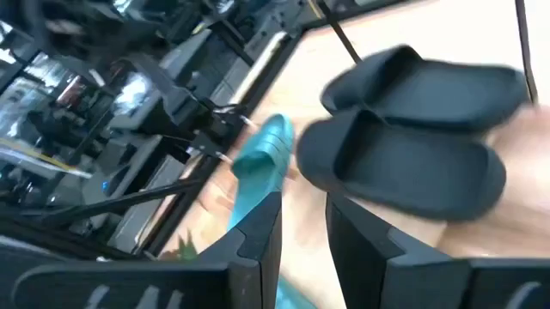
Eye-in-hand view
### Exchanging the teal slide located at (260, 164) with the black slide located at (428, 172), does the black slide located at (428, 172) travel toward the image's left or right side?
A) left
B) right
A

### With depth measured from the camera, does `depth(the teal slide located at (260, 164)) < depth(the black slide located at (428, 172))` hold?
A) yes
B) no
B

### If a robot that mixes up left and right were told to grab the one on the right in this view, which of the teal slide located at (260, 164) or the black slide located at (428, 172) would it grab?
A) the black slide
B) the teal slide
B

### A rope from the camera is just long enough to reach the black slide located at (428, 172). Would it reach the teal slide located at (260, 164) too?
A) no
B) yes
A

